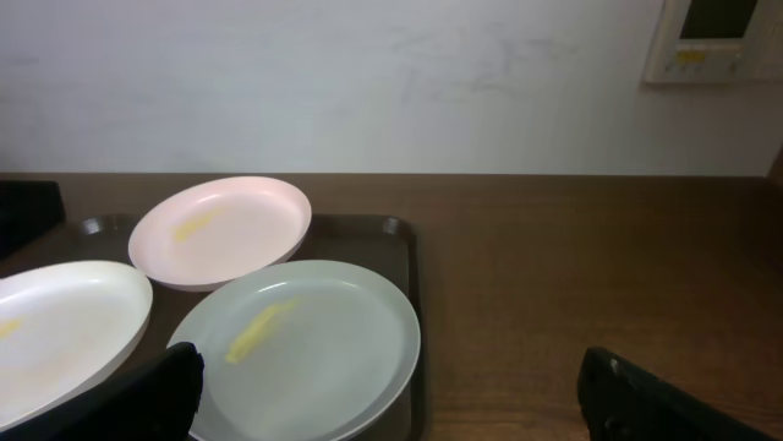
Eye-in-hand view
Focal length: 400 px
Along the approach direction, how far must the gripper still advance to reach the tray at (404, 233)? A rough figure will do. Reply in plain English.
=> Depth-wise, along the approach, the tray at (404, 233) lies in front of the fingers by 343 millimeters.
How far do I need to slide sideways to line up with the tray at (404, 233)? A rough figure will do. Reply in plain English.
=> The off-center distance of the tray at (404, 233) from the gripper centerline is 17 millimeters right.
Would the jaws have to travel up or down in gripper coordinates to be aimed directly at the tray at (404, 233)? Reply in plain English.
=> For pointing at the tray at (404, 233), the required vertical shift in gripper coordinates is down.
